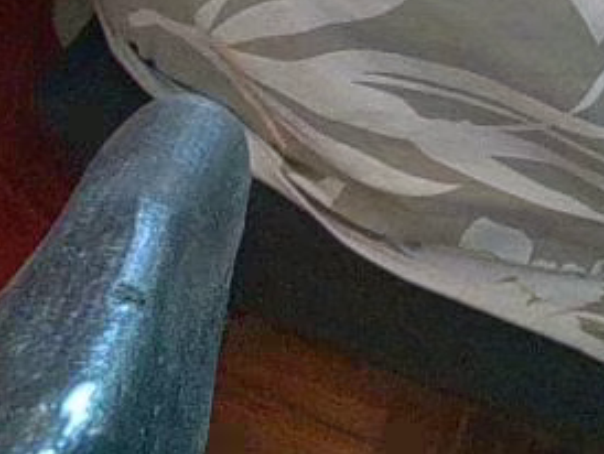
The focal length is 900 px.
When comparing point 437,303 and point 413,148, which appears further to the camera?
point 437,303

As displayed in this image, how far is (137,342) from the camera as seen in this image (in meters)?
0.065

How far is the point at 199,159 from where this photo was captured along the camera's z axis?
3.40 inches

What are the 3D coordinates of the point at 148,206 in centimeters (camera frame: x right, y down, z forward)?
(-1.2, -0.2, 7.5)

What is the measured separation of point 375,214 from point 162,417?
327mm

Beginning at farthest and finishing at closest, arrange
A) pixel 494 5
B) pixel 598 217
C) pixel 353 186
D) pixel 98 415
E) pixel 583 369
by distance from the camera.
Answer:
pixel 583 369 → pixel 353 186 → pixel 598 217 → pixel 494 5 → pixel 98 415

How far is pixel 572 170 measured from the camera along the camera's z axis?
321 millimetres

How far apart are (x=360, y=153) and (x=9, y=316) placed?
0.304m

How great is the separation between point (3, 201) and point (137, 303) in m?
0.471

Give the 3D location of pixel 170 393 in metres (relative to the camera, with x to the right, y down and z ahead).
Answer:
(-0.010, 0.012, 0.071)

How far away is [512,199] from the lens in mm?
353

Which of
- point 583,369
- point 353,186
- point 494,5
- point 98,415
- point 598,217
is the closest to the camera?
point 98,415

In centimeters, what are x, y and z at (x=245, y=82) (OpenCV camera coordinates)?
(-2.3, -5.9, 36.5)

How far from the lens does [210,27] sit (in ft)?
1.146

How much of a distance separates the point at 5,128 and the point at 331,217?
19.5cm

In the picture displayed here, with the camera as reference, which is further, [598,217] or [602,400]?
[602,400]

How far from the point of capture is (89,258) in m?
0.069

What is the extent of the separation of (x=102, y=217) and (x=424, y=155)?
0.941 feet

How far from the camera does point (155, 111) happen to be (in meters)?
0.097

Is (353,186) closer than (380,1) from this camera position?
No

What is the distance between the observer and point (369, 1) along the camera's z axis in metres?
0.300

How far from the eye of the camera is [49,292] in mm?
67

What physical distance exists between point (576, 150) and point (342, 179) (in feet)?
0.361
